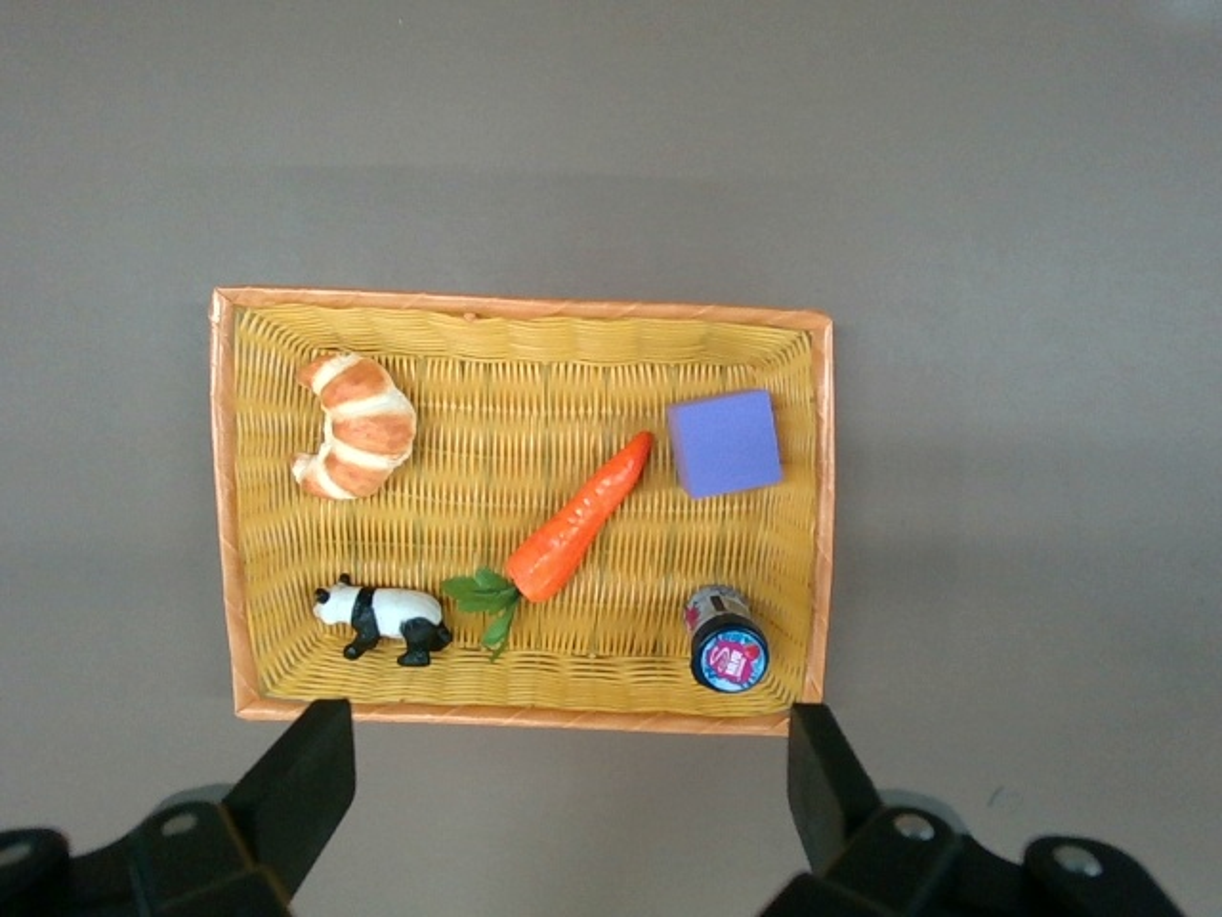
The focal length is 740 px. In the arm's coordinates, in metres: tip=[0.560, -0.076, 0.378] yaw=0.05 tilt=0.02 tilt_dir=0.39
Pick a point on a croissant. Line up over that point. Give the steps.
Croissant: pixel (371, 415)
Spot straight below the gripper: (591, 517)
Offset right in the picture ≈ -0.142 m
Offset up in the picture ≈ 0.072 m
Picture right, in the arm's axes = (cos(yaw), sin(yaw)) = (cos(0.05), sin(0.05)) = (0.999, 0.050)
Picture up, in the arm's axes = (-sin(yaw), cos(yaw)) = (-0.050, 0.999)
Move = offset right × picture right + offset up × picture up = -0.142 × (0.999, 0.050) + 0.072 × (-0.050, 0.999) = (-0.145, 0.065) m
New position = tip + move = (0.560, -0.076) + (-0.145, 0.065) = (0.415, -0.011) m
Distance to move = √((-0.145)² + 0.065²) = 0.159 m
Lined up before moving (within 0.02 m)? 0.159 ≥ 0.02, so no
